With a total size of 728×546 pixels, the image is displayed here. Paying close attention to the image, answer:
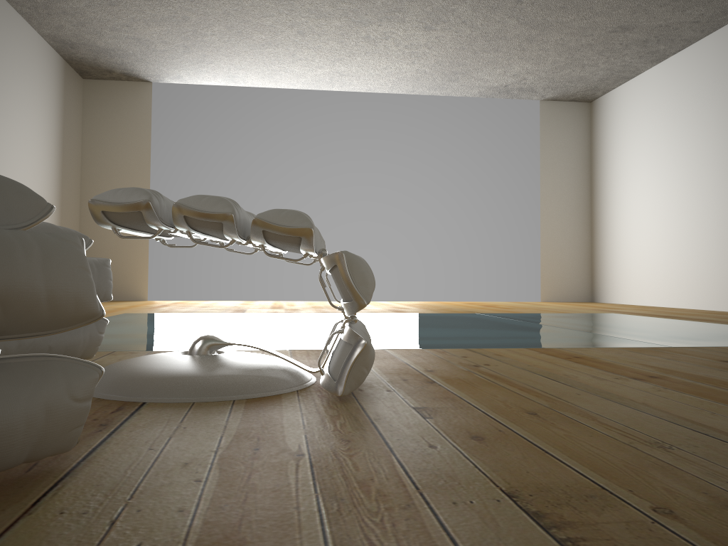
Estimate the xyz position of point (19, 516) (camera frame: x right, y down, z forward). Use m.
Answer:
(-0.35, 0.27, 0.64)

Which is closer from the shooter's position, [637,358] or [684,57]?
[637,358]

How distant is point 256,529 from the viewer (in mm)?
610

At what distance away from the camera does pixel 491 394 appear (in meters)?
1.35

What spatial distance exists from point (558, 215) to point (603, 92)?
151 cm

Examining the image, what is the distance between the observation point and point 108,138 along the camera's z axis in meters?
6.99

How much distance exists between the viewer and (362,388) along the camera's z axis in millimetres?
1409

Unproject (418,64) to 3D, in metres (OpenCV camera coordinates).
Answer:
(0.55, -1.93, 6.43)

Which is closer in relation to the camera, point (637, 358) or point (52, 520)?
point (52, 520)

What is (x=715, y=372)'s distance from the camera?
1707 millimetres

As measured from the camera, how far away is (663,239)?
20.5 ft

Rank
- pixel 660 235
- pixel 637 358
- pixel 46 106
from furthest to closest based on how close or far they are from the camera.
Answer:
pixel 660 235 > pixel 46 106 > pixel 637 358

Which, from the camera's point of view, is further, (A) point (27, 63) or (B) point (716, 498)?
(A) point (27, 63)

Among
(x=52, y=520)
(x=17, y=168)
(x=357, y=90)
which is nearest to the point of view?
(x=52, y=520)

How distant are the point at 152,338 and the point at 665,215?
534 cm

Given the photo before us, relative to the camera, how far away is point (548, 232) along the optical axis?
7.61m

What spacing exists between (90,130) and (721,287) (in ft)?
21.3

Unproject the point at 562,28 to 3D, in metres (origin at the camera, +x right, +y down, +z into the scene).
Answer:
(1.73, -1.97, 5.48)

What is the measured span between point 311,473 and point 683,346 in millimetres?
2038

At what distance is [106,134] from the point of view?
6985 mm

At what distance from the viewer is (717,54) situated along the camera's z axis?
217 inches

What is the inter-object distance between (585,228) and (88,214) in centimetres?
578

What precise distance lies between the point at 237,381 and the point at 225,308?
13.1ft
